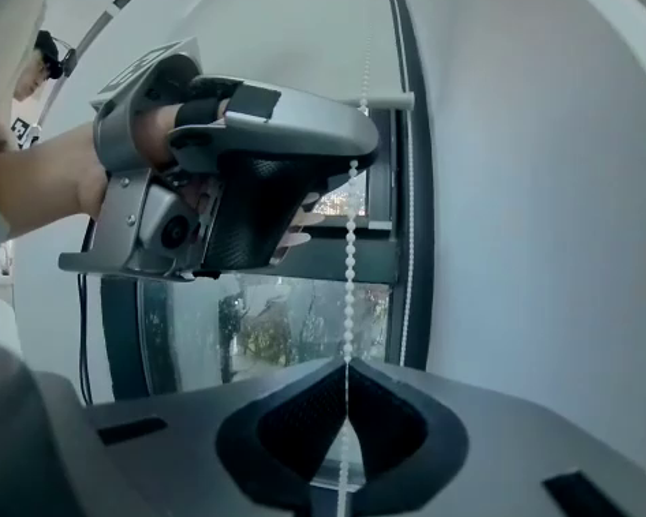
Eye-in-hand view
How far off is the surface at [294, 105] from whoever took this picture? Around 4.2 inches.
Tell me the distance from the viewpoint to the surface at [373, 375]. Around 2.6 inches.
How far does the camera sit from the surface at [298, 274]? Around 12.3 inches.
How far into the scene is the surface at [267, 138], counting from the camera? Around 4.3 inches.
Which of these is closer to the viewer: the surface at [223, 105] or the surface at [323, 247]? The surface at [223, 105].
